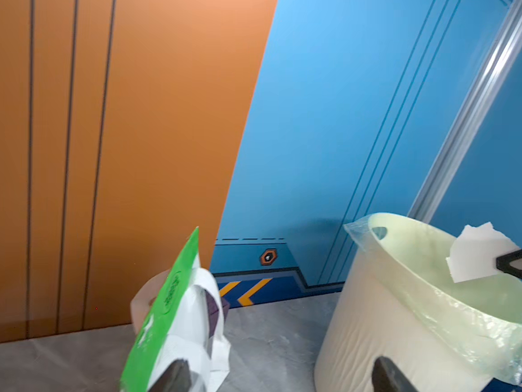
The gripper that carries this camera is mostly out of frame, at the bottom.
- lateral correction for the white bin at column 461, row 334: right
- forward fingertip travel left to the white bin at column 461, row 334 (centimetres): 18.7
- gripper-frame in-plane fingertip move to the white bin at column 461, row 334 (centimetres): right 20.8, then down 19.9
